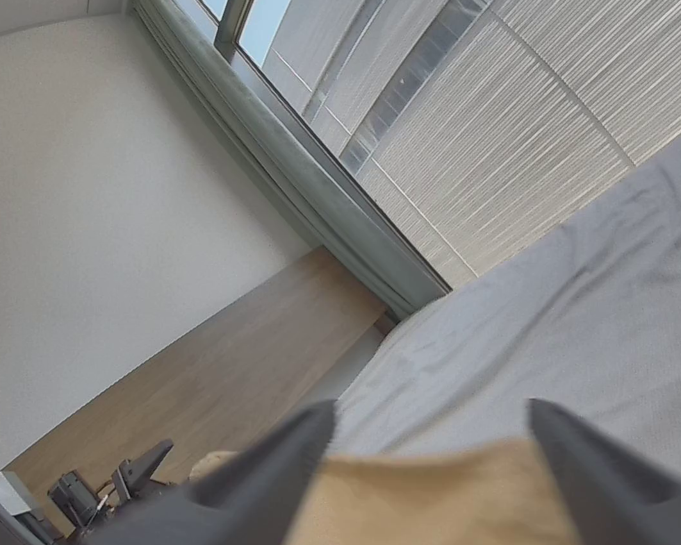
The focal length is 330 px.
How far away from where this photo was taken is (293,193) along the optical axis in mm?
1356

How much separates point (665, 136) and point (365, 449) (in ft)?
3.461

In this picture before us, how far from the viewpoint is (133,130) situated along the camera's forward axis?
139.6 centimetres

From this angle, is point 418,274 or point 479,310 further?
point 418,274

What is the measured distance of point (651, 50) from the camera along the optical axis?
1.569 ft

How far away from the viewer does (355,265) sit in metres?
1.350

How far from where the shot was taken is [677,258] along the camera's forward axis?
244 millimetres

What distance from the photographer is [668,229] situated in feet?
0.953

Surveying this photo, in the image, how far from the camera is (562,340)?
35.3 cm

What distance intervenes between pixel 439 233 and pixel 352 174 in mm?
456

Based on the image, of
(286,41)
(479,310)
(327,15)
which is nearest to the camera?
(479,310)

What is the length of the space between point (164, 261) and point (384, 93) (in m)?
1.010

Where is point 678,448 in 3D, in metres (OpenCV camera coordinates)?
(0.205, 0.127, 0.130)

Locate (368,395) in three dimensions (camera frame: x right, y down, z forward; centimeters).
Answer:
(6.4, 32.8, 87.3)

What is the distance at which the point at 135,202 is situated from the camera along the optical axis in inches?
49.59

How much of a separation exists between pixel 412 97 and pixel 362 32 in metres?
0.326

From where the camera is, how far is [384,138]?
46.94 inches

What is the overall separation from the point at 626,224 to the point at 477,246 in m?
0.733

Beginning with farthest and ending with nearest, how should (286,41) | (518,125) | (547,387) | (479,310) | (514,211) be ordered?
(286,41)
(514,211)
(518,125)
(479,310)
(547,387)

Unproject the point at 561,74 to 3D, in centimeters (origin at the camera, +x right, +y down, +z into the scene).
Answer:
(59.4, -55.6, 67.9)

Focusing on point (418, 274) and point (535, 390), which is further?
point (418, 274)

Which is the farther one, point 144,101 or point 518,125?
point 144,101

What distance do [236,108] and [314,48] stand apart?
16.22 inches
